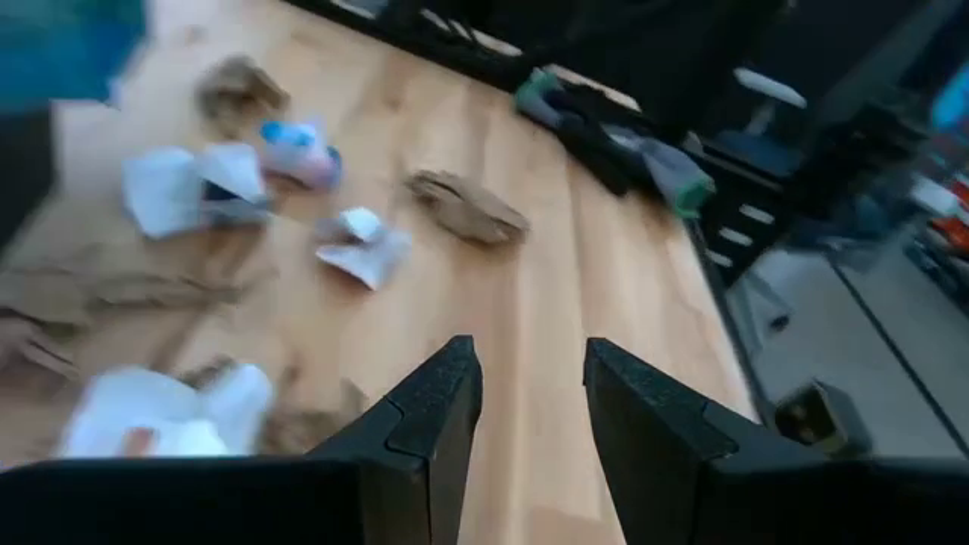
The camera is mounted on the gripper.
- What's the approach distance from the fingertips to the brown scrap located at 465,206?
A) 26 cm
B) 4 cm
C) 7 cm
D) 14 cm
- A
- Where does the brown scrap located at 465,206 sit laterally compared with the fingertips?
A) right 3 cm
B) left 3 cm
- B
